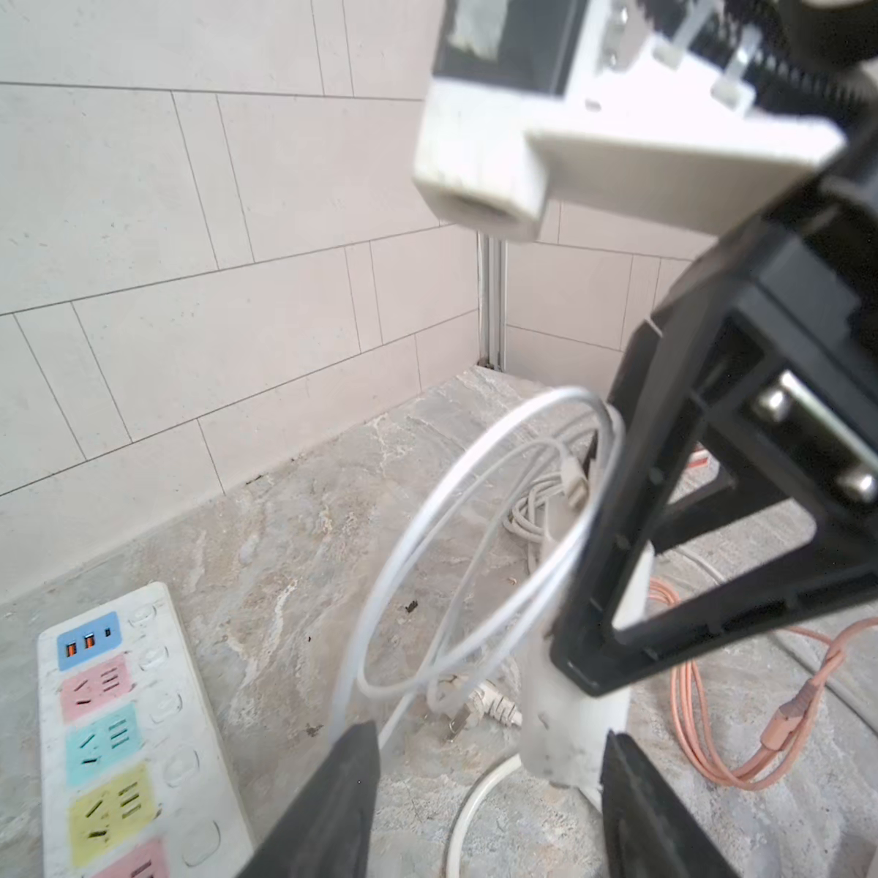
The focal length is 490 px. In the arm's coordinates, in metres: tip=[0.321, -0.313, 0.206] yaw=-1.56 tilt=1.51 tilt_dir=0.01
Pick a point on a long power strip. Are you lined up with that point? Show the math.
Long power strip: at (140, 806)
Where the gripper would land if it went straight down: below the image
Offset right in the image ≈ -0.177 m
Offset up in the image ≈ 0.080 m
Image right, in the arm's axes = (cos(yaw), sin(yaw)) = (cos(-1.56), sin(-1.56)) = (0.011, -1.000)
Image up, in the arm's axes = (-sin(yaw), cos(yaw)) = (1.000, 0.011)
Move = offset right · image right + offset up · image up = -0.177 · (0.011, -1.000) + 0.080 · (1.000, 0.011) = (0.078, 0.178) m
Target = tip + move = (0.321, -0.313) + (0.078, 0.178) = (0.399, -0.135) m
Distance to move = √(0.078² + 0.178²) = 0.194 m
Lined up (within 0.02 m)? 0.194 ≥ 0.02, so no
